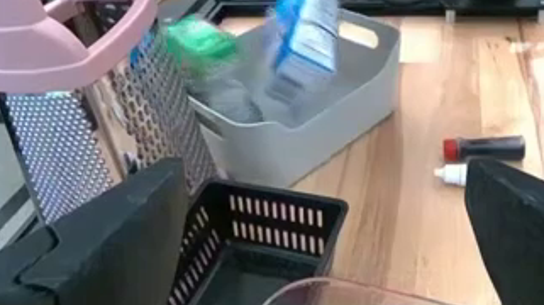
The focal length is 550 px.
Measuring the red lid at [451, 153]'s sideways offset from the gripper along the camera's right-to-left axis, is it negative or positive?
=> negative
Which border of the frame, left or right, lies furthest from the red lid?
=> left
